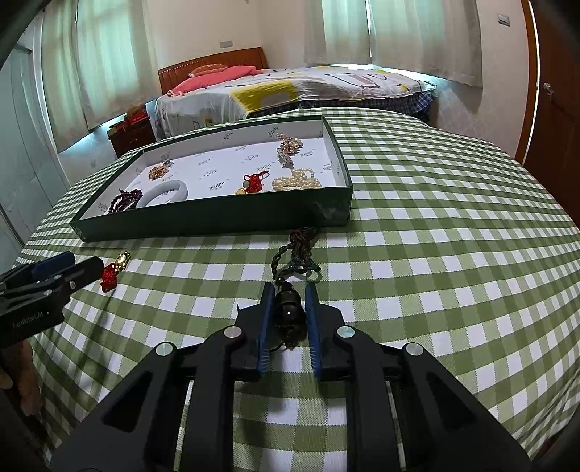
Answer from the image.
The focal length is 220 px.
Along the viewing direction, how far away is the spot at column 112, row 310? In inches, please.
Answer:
5 inches or so.
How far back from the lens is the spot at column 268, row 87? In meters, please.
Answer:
Estimated at 0.59 meters.
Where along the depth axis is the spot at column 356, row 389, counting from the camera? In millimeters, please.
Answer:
Maybe 50 millimeters.
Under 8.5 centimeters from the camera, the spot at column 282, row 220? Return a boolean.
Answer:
False
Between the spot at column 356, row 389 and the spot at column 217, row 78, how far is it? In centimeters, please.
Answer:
Just about 238 centimeters.
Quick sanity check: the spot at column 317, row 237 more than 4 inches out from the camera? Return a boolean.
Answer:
True
